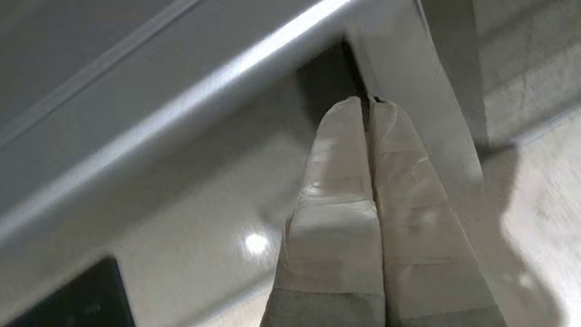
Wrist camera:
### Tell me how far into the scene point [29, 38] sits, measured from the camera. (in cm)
around 14.5 cm

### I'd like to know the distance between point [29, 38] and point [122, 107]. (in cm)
around 5.1 cm

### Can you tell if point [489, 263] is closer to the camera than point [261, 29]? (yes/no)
no

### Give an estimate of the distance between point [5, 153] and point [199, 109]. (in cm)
around 6.7 cm

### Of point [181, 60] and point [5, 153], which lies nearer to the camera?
point [181, 60]

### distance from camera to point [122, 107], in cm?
around 12.2 cm

